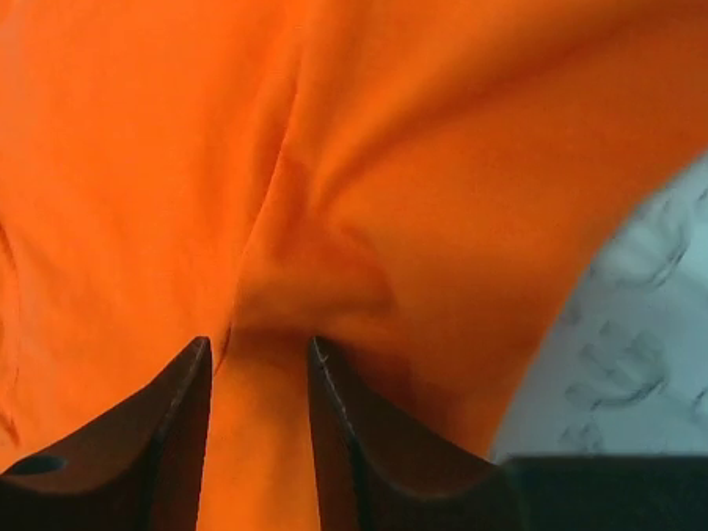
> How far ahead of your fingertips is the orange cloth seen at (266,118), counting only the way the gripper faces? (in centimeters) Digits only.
4.4
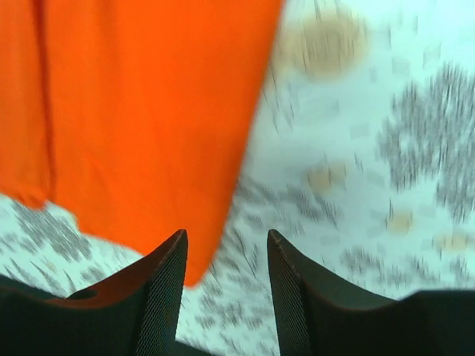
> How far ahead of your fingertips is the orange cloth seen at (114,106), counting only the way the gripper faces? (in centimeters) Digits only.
8.3
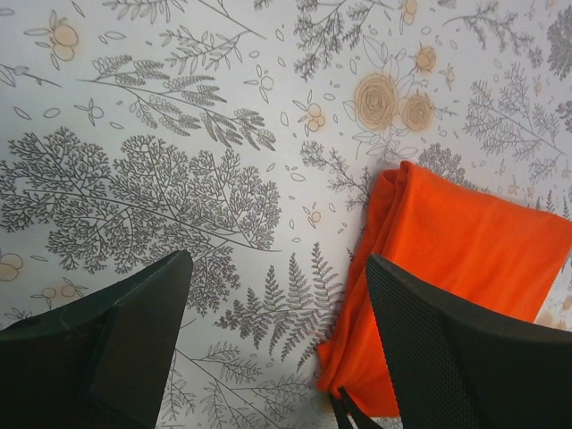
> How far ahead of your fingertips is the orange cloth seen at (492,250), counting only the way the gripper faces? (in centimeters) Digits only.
8.9
